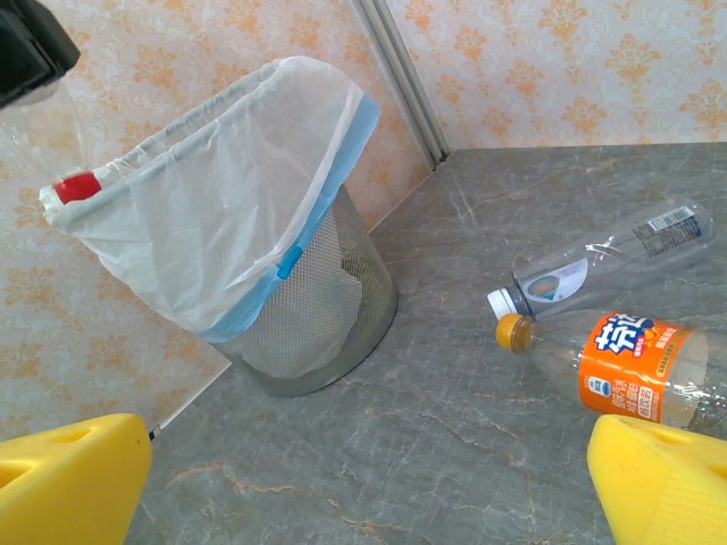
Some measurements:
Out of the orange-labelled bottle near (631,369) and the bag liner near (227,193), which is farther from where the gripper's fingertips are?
the bag liner

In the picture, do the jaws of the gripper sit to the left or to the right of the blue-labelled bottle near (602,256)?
left

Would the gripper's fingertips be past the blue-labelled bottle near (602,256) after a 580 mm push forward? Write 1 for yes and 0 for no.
1

